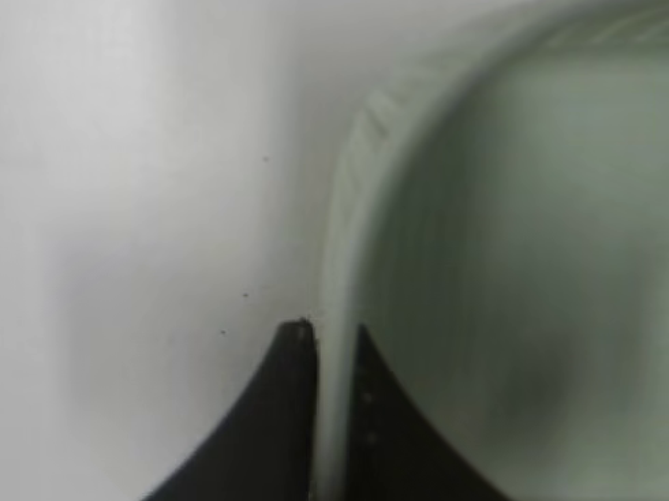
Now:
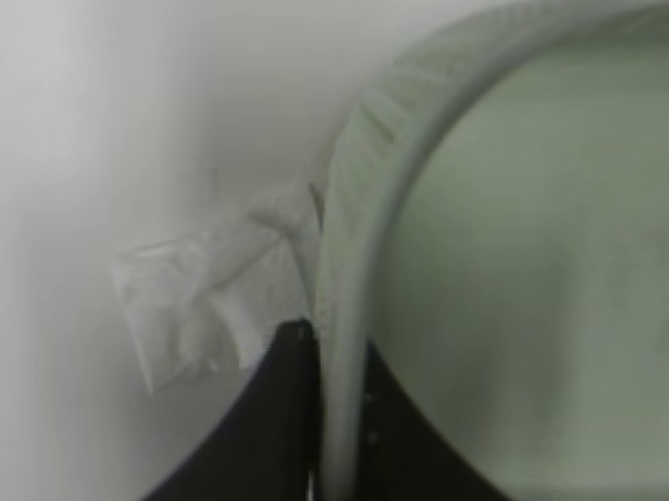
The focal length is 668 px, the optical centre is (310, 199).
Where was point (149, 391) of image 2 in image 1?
out of view
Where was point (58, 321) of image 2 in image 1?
out of view
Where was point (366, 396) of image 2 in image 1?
on the gripper
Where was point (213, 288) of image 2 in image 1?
out of view
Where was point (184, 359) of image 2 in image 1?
out of view
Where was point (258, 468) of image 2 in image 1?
on the gripper
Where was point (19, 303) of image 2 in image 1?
out of view
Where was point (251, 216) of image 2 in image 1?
out of view
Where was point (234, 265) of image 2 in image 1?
out of view
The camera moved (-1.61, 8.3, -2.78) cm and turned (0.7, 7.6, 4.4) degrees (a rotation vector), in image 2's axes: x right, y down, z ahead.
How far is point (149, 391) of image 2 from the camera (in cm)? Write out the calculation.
Match in image 1: out of view, so can't triangulate
Estimated depth: about 20.8 cm
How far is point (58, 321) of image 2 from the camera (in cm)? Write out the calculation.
Match in image 1: out of view, so can't triangulate
Estimated depth: about 19.9 cm
